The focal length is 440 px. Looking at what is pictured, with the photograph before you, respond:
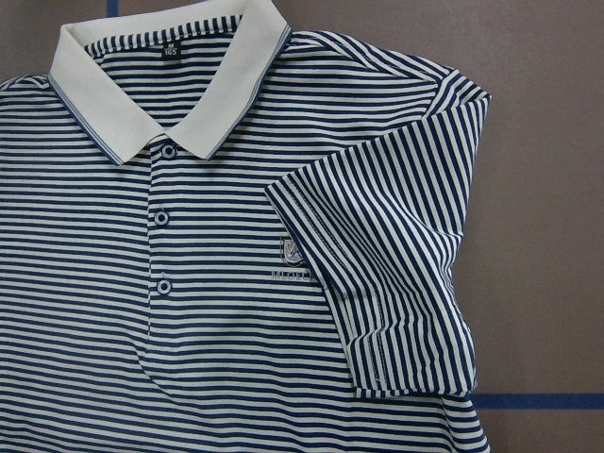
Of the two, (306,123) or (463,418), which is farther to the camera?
(306,123)

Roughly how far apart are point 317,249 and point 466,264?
10.0 centimetres

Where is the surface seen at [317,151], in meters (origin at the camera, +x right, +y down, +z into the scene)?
(0.010, -0.052, 0.309)

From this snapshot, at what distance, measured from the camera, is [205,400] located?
302mm

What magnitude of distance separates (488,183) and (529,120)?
0.050m

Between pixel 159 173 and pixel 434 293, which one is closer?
pixel 434 293

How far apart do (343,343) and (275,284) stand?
6.2 cm

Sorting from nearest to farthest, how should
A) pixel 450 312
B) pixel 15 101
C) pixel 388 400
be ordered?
1. pixel 450 312
2. pixel 388 400
3. pixel 15 101

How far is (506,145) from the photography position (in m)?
0.292

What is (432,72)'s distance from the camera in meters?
0.294

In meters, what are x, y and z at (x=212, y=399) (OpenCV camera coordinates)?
(-0.062, 0.121, 0.302)

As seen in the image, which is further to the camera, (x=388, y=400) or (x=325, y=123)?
(x=325, y=123)

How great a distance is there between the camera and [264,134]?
317 mm

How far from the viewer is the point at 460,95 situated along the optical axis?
0.292m

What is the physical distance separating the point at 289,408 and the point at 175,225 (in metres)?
0.150

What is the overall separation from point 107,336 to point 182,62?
211mm

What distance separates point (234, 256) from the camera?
0.310 meters

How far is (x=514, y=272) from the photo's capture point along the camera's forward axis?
284mm

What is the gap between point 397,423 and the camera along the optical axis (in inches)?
11.27

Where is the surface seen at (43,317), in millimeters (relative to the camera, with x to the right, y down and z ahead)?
(-194, 69, 326)

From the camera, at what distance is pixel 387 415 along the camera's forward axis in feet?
0.943

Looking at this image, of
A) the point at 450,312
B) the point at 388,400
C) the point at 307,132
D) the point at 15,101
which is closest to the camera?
the point at 450,312

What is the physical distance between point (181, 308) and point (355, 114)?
7.24 inches
